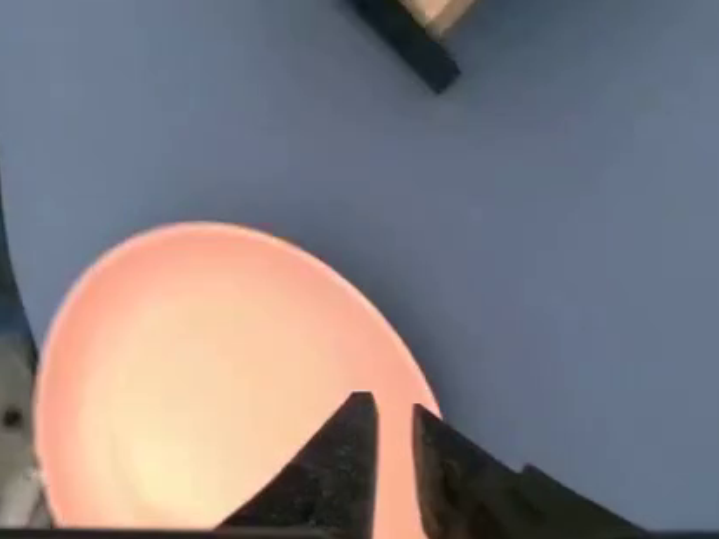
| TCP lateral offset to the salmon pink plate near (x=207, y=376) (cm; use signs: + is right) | -6.4 |
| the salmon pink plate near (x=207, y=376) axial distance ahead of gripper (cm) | 12.6 |
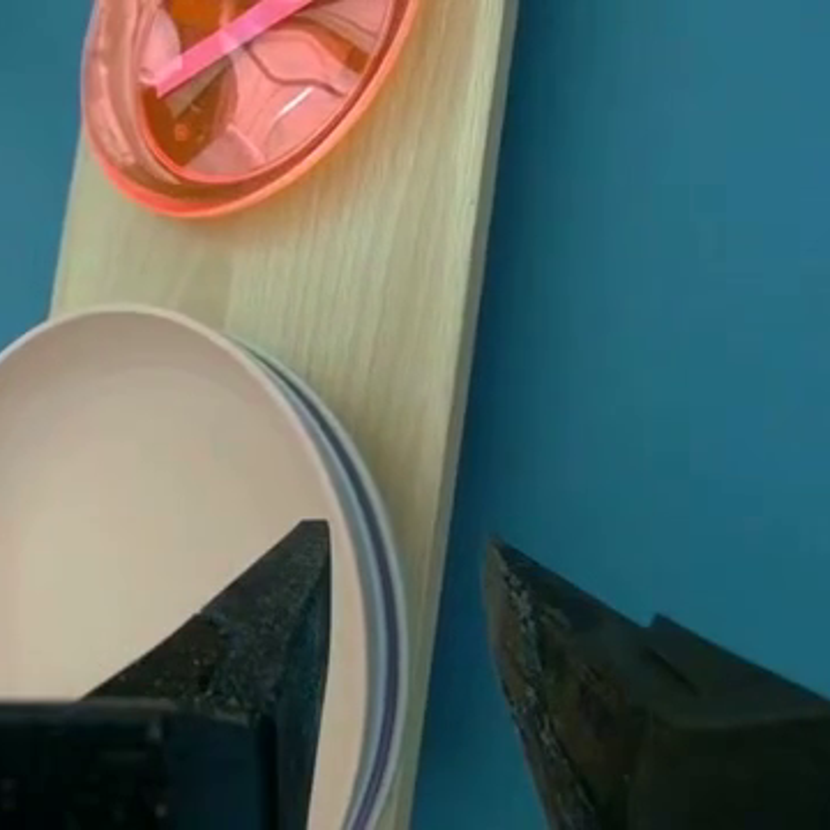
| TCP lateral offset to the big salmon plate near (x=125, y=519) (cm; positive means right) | -7.7 |
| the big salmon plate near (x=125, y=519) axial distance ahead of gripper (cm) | 12.8 |
